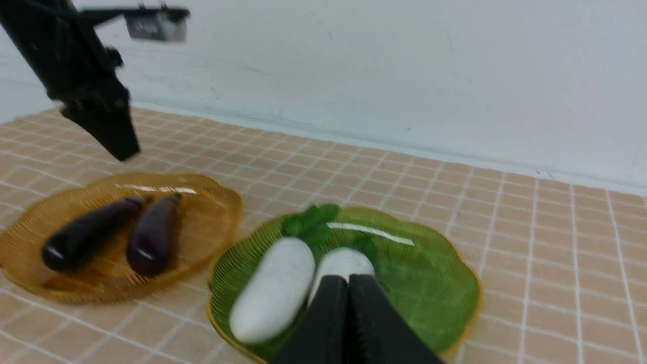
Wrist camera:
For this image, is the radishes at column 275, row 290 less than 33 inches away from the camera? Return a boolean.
true

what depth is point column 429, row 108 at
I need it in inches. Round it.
30 inches

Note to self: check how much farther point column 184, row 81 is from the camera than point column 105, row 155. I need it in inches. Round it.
7 inches

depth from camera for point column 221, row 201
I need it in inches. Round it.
22 inches

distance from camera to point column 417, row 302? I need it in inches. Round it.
18 inches

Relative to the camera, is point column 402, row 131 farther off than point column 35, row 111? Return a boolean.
false

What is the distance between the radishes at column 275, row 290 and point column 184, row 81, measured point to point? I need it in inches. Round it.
27 inches

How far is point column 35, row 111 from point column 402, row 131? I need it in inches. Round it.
29 inches

